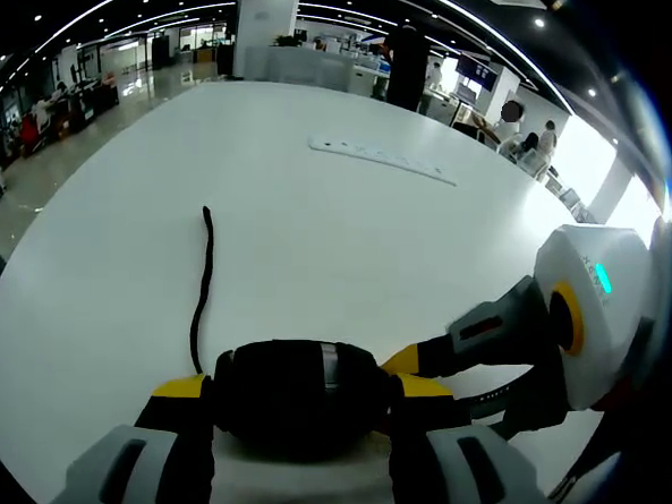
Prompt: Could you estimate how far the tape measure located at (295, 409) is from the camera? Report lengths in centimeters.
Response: 7.6

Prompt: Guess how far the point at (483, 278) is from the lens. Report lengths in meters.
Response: 0.252

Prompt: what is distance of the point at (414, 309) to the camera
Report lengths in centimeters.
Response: 20.6

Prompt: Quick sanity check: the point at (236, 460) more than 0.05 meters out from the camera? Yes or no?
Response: yes

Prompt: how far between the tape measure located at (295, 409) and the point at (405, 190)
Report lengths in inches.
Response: 12.2

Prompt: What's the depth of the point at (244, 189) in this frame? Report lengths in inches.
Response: 10.3

